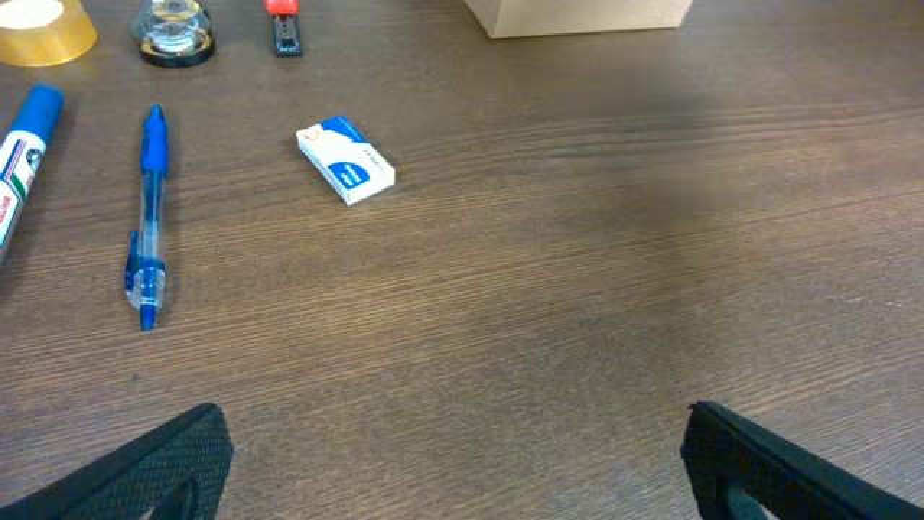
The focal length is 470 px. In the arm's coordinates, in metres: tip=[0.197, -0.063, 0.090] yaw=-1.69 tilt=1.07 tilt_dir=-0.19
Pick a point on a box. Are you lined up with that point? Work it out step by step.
Box: pixel (351, 163)
Spot straight below the gripper: (419, 502)
Error right in the image ≈ -0.048 m
Error up in the image ≈ 0.159 m
Image right, in the arm's axes = (cos(yaw), sin(yaw)) = (cos(-1.69), sin(-1.69)) = (-0.119, -0.993)
Image up, in the arm's axes = (-sin(yaw), cos(yaw)) = (0.993, -0.119)
Move = error right × image right + error up × image up = -0.048 × (-0.119, -0.993) + 0.159 × (0.993, -0.119) = (0.164, 0.029) m
New position = tip + move = (0.197, -0.063) + (0.164, 0.029) = (0.361, -0.034) m
Length of the move = √(0.164² + 0.029²) = 0.167 m
Lined up (within 0.02 m)? 0.167 ≥ 0.02, so no
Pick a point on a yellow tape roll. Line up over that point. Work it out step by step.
Yellow tape roll: pixel (46, 26)
Spot straight below the gripper: (419, 502)
Error right in the image ≈ -0.237 m
Error up in the image ≈ 0.241 m
Image right, in the arm's axes = (cos(yaw), sin(yaw)) = (cos(-1.69), sin(-1.69)) = (-0.119, -0.993)
Image up, in the arm's axes = (-sin(yaw), cos(yaw)) = (0.993, -0.119)
Move = error right × image right + error up × image up = -0.237 × (-0.119, -0.993) + 0.241 × (0.993, -0.119) = (0.268, 0.207) m
New position = tip + move = (0.197, -0.063) + (0.268, 0.207) = (0.465, 0.144) m
Length of the move = √(0.268² + 0.207²) = 0.339 m
Lined up to begin with (within 0.02 m)? 0.339 ≥ 0.02, so no
